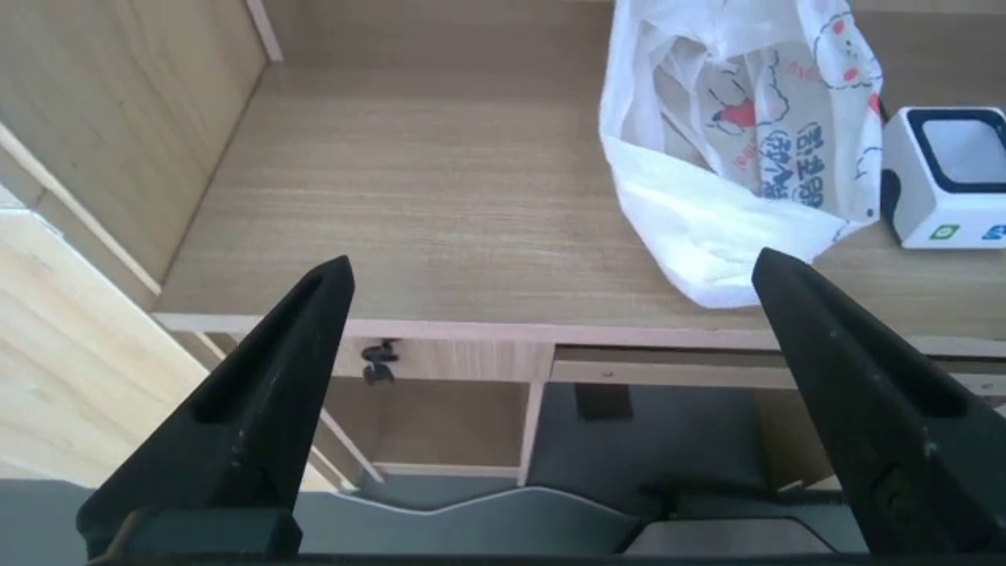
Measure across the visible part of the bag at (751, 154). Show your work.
True size ~ 21.8 cm
Edges: (605, 154), (882, 154)
Apparent size = 882 - 605 = 277 px
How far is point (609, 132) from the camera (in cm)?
38.2
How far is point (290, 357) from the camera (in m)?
0.095
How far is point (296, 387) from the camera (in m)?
0.098
